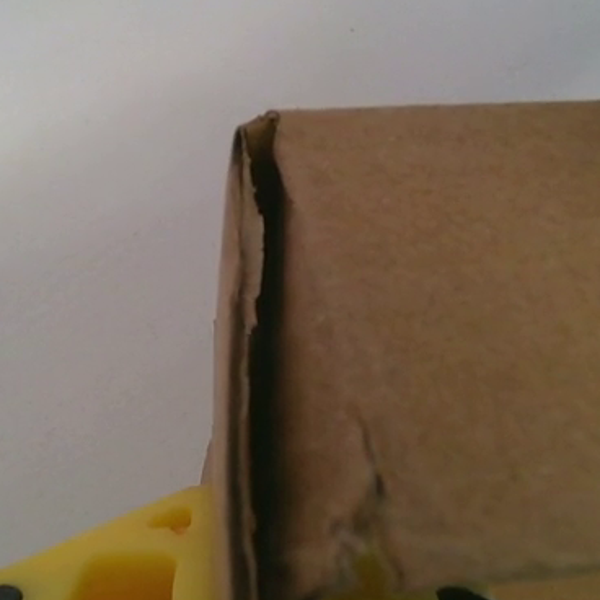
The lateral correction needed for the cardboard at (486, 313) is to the right.
